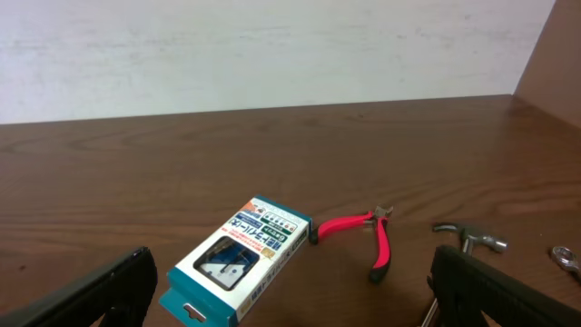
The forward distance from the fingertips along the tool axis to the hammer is 17.3 cm.
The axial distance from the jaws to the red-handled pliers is 20.7 cm.
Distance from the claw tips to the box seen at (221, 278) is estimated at 19.2 cm.
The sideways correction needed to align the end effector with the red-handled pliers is 10.1 cm right.
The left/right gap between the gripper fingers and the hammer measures 19.1 cm right.
